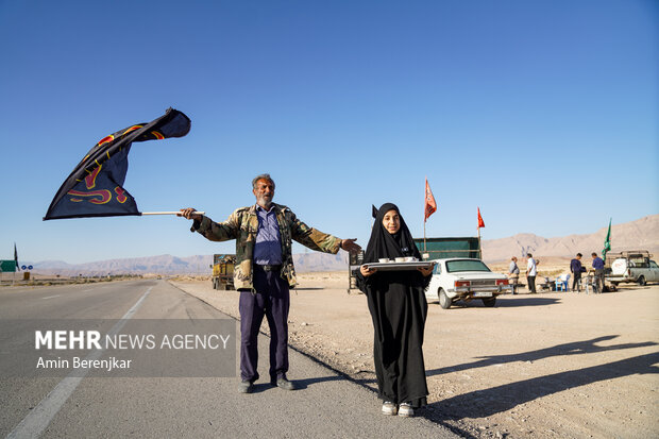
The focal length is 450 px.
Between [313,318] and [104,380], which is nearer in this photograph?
[104,380]

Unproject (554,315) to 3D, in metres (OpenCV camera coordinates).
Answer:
(6.10, 2.60, 12.16)

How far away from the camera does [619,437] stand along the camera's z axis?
140 inches

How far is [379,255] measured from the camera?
4.25 metres

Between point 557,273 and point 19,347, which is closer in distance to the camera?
point 19,347

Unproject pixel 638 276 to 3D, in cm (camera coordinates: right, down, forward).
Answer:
(1795, 334, 2606)

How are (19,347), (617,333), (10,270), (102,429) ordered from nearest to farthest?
(102,429) < (19,347) < (617,333) < (10,270)

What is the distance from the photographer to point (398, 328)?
13.4 ft

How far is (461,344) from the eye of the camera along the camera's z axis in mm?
7754

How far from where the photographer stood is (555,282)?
24.6m

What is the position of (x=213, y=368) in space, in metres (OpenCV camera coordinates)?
(-1.48, 1.90, 5.71)

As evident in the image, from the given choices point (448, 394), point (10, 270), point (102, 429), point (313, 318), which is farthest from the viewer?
point (10, 270)

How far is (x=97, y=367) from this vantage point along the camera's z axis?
18.9 feet

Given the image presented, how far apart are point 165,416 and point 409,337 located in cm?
221

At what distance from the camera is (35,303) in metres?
17.1

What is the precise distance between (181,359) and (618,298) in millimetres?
17937

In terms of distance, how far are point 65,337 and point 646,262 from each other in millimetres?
30105

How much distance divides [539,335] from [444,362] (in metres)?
3.47

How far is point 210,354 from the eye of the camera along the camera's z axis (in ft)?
22.0

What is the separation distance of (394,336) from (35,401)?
343cm

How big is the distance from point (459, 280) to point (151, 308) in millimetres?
10026

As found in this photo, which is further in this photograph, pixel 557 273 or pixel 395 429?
pixel 557 273

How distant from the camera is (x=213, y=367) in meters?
5.78
